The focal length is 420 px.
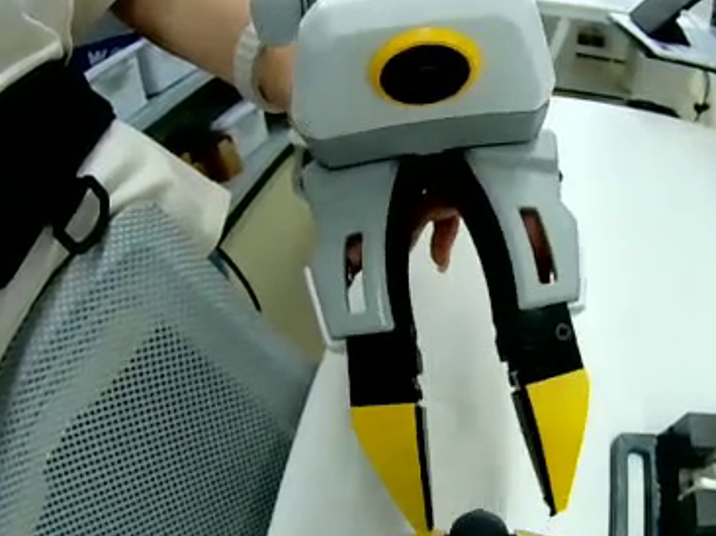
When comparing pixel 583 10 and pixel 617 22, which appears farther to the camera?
pixel 583 10

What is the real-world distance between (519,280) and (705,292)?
241 mm

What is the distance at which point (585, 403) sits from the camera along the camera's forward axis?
0.360ft

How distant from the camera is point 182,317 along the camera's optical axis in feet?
0.727

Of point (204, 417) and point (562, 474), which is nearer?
point (562, 474)

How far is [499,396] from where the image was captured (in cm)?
22.2

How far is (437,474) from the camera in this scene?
19.8 cm

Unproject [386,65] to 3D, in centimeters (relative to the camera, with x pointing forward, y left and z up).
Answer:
(9.2, -0.4, 4.9)

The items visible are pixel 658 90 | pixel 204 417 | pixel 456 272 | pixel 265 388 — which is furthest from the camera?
pixel 658 90

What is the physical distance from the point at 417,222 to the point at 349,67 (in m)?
0.085

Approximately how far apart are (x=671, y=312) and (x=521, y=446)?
0.513 feet

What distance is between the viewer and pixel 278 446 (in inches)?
9.90

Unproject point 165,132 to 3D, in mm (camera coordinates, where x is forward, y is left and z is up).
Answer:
(1265, 680, 475)

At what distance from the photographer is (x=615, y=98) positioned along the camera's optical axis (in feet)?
7.388

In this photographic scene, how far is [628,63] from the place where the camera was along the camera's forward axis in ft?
7.762

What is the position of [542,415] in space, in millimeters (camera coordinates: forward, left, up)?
(111, -55, -45)

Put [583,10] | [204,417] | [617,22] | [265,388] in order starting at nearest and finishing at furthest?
[204,417] < [265,388] < [617,22] < [583,10]

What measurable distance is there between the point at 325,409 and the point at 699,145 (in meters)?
0.545

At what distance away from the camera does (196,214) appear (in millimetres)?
245

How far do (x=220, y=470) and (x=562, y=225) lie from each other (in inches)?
8.82

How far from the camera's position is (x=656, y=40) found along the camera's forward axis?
471mm

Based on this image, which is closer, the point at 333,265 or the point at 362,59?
the point at 362,59

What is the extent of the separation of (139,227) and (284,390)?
0.447ft
